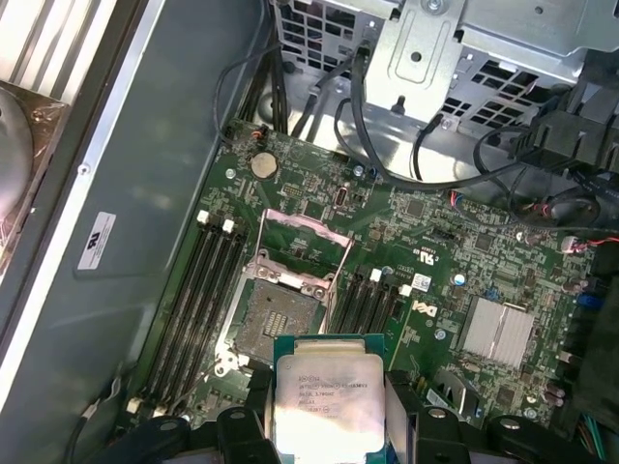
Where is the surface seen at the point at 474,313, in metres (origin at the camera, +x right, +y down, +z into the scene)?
(0.125, 0.058, 0.284)

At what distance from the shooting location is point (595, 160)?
22.4 centimetres

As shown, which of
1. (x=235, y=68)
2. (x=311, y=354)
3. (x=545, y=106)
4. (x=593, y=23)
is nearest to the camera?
(x=311, y=354)

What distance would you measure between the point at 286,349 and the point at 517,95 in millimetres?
228

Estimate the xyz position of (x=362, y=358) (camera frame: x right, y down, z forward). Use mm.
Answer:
(22, 49, 153)

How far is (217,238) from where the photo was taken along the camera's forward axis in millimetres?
294

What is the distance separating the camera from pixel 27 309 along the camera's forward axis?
0.493 feet

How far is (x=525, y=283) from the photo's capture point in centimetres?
29.2

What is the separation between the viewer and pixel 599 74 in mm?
221

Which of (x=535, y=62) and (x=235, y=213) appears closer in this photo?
(x=535, y=62)

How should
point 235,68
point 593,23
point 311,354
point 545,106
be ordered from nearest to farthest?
point 311,354 → point 593,23 → point 545,106 → point 235,68

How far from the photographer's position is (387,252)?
297 mm

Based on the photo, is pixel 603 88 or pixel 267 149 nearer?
pixel 603 88

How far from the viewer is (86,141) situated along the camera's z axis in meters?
0.15

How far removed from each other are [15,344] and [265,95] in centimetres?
25.1

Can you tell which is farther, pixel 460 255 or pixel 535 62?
pixel 460 255

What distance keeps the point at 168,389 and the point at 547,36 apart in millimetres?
346

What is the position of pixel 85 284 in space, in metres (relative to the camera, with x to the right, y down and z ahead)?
(-0.112, 0.025, 0.193)

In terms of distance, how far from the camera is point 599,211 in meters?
0.28

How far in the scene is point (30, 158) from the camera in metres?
0.32

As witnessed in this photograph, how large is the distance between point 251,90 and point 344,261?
0.535 feet

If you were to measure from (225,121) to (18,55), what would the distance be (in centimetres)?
21.0

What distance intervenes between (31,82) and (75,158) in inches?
10.31
